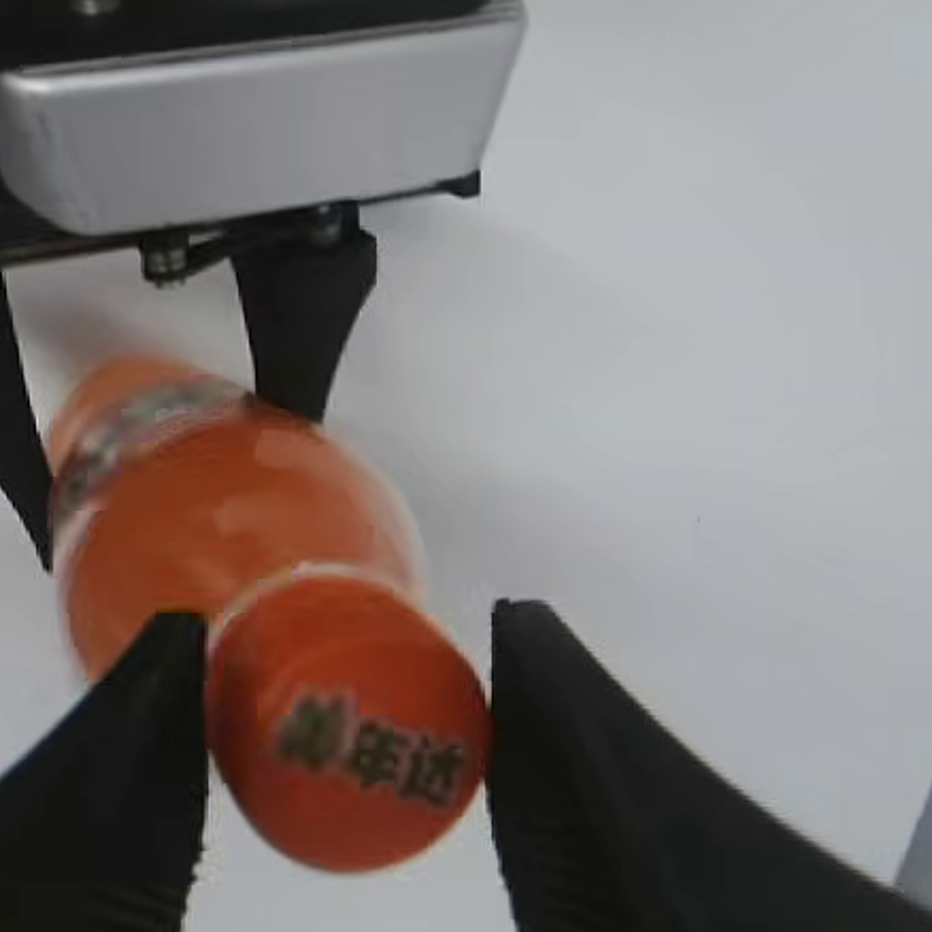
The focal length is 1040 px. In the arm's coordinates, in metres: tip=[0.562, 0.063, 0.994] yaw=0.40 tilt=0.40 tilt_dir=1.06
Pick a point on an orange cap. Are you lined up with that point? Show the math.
Orange cap: at (347, 711)
Where the gripper would land: (354, 690)
Gap right in the picture ≈ -0.004 m
Gap up in the picture ≈ 0.002 m
Picture right, in the arm's axes = (cos(yaw), sin(yaw)) = (cos(0.40), sin(0.40)) = (0.921, 0.389)
Picture up, in the arm's axes = (-sin(yaw), cos(yaw)) = (-0.389, 0.921)
Move = gap right × picture right + gap up × picture up = -0.004 × (0.921, 0.389) + 0.002 × (-0.389, 0.921) = (-0.004, 0.000) m
Goal = tip + move = (0.562, 0.063) + (-0.004, 0.000) = (0.558, 0.063) m
Distance to move = √((-0.004)² + 0.000²) = 0.004 m
Lined up (within 0.02 m)? 0.004 < 0.02, so yes
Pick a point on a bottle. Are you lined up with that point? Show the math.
Bottle: at (205, 501)
Where the gripper would land: (354, 690)
Gap right in the picture ≈ -0.007 m
Gap up in the picture ≈ 0.013 m
Picture right, in the arm's axes = (cos(yaw), sin(yaw)) = (cos(0.40), sin(0.40)) = (0.921, 0.389)
Picture up, in the arm's axes = (-sin(yaw), cos(yaw)) = (-0.389, 0.921)
Move = gap right × picture right + gap up × picture up = -0.007 × (0.921, 0.389) + 0.013 × (-0.389, 0.921) = (-0.012, 0.009) m
Goal = tip + move = (0.562, 0.063) + (-0.012, 0.009) = (0.550, 0.072) m
Distance to move = √((-0.012)² + 0.009²) = 0.015 m
Lined up (within 0.02 m)? 0.015 < 0.02, so yes
